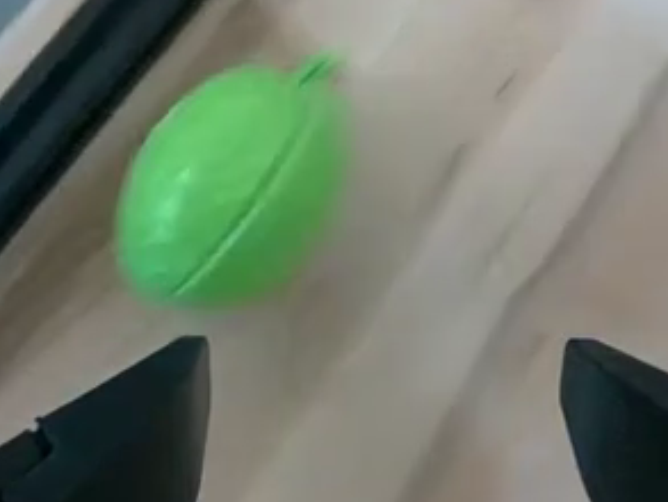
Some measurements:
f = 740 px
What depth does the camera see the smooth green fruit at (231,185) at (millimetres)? 174 millimetres
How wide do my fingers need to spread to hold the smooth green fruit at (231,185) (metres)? 0.054 metres
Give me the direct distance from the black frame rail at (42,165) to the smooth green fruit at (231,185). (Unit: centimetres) 6.5 centimetres
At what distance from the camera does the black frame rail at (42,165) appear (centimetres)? 20.5 centimetres
